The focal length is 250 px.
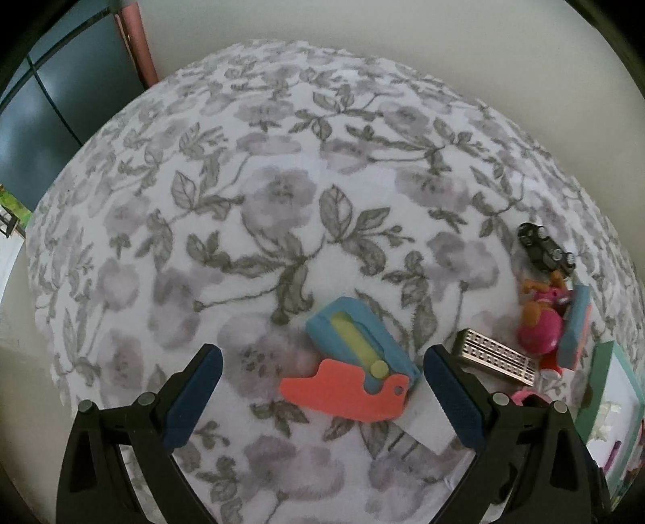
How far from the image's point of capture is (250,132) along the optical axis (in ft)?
0.738

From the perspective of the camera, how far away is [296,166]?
0.203 metres

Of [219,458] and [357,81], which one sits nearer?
[219,458]

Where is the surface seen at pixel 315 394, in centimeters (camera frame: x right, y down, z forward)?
(-0.3, 6.3, 12.3)

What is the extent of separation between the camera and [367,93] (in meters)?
0.256

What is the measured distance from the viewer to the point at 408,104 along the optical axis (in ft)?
0.815

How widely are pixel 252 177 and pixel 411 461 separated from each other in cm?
25.4

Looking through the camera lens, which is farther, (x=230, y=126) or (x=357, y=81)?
(x=357, y=81)

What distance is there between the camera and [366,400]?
122 mm

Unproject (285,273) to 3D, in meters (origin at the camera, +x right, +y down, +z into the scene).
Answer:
(-0.025, -0.003, 0.169)

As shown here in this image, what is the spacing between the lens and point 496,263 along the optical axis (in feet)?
0.564

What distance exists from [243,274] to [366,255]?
0.288ft

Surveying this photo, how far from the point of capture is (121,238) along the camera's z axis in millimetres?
182

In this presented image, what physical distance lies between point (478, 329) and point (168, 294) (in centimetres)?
23.4

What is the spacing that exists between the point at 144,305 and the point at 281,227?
0.418ft

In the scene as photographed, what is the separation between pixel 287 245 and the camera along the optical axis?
0.578 feet

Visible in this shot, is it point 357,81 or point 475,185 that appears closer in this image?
point 475,185
